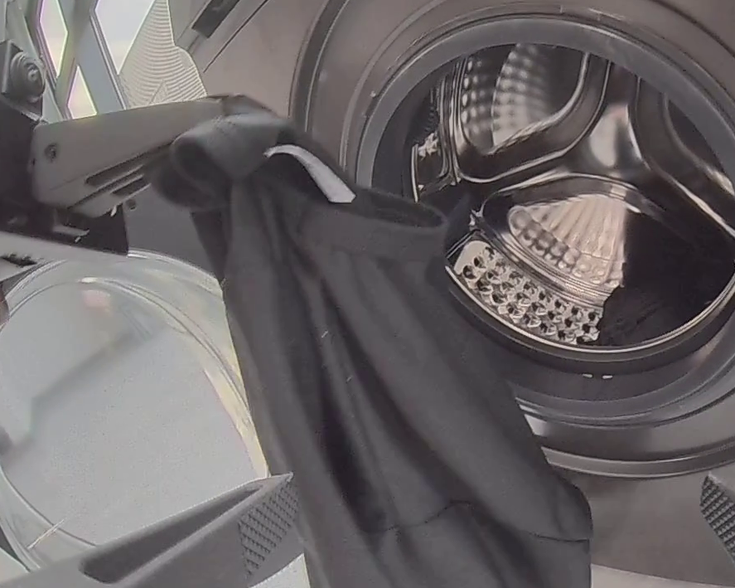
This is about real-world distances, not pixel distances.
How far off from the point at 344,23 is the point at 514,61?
306mm

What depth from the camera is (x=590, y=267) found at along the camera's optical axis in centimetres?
55.6

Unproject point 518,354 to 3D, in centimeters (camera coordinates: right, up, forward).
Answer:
(14.9, -6.3, 41.3)

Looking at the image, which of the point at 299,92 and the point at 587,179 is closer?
the point at 299,92

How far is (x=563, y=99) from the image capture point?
1.506 ft

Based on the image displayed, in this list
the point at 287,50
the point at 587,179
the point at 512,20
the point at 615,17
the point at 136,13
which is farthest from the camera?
the point at 136,13

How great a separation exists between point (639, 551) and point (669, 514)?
0.349 feet

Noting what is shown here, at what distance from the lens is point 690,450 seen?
280 mm

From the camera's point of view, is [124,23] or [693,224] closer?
[693,224]

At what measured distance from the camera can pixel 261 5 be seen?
0.313m

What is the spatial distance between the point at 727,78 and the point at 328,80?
0.278 meters

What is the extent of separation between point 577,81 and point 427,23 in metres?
0.298

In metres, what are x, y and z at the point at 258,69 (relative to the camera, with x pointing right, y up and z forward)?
(-0.103, 0.192, 0.356)

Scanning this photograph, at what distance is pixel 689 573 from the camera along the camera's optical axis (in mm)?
354

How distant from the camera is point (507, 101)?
1.707 ft

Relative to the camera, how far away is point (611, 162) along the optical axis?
1.496 ft

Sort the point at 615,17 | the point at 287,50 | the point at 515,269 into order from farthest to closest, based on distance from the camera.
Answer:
the point at 515,269
the point at 287,50
the point at 615,17

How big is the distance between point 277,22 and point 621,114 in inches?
15.05

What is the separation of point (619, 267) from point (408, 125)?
38.4cm

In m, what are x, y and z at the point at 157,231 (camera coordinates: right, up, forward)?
(-0.177, 0.049, 0.356)

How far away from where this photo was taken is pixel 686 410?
0.848 ft

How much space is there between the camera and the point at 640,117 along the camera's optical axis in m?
0.399

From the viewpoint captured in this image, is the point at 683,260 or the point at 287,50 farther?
the point at 683,260
